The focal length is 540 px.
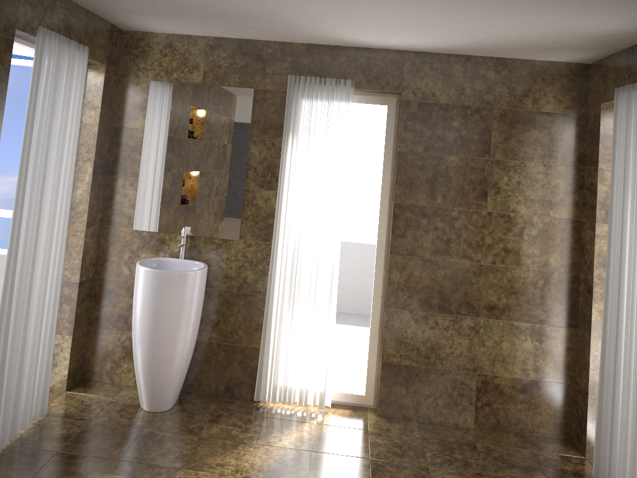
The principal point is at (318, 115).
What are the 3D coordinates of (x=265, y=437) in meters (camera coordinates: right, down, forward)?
(-0.31, 1.92, 3.21)

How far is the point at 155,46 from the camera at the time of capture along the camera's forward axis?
155 inches

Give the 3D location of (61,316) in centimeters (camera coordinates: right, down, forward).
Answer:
(-173, 135, 361)

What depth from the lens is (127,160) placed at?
12.7 ft

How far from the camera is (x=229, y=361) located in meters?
3.70

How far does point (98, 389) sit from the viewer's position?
363cm

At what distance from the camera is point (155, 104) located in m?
3.89

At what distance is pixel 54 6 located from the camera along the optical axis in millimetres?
3077

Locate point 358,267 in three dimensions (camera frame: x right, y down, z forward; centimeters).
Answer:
(46, 176, 621)

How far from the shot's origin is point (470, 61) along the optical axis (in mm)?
3773

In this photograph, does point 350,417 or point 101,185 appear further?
point 101,185

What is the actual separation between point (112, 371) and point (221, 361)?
778 millimetres

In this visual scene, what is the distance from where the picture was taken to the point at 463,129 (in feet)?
12.3

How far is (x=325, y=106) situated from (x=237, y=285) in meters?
1.39

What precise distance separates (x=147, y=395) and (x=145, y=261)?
32.1 inches

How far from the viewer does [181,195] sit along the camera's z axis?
3822 millimetres

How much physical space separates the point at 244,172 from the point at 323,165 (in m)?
0.56

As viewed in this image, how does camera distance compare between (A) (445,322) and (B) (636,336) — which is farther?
(A) (445,322)

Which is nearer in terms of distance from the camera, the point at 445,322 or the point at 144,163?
the point at 445,322

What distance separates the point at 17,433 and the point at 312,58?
2.83m

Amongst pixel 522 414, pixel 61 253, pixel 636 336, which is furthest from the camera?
pixel 522 414

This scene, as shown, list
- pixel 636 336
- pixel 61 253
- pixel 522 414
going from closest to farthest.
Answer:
pixel 636 336
pixel 61 253
pixel 522 414

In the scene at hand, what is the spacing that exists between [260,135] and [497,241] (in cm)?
179
